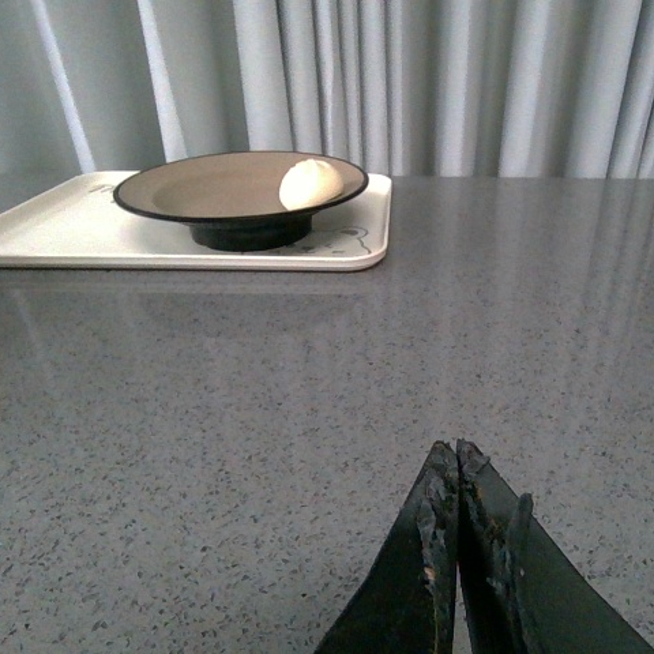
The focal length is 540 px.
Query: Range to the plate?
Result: approximately 0.561 m
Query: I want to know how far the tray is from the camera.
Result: approximately 0.522 m
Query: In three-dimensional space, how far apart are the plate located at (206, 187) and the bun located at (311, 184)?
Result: approximately 0.159 m
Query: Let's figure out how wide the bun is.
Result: approximately 0.055 m
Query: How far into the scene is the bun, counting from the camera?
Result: approximately 0.465 m
